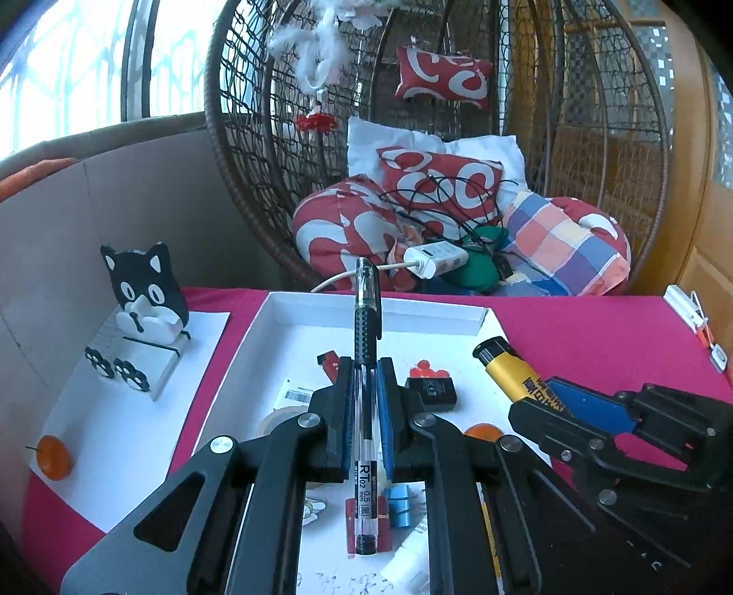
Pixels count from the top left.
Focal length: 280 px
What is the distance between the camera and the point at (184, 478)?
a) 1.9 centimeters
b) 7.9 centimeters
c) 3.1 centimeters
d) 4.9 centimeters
d) 4.9 centimeters
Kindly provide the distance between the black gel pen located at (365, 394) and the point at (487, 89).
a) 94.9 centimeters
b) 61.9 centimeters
a) 94.9 centimeters
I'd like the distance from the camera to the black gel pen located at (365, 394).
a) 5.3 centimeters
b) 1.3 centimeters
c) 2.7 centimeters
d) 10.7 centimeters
d) 10.7 centimeters
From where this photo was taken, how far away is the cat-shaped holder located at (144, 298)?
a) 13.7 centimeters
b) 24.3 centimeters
b) 24.3 centimeters
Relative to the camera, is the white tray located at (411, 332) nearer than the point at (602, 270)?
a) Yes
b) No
a) Yes
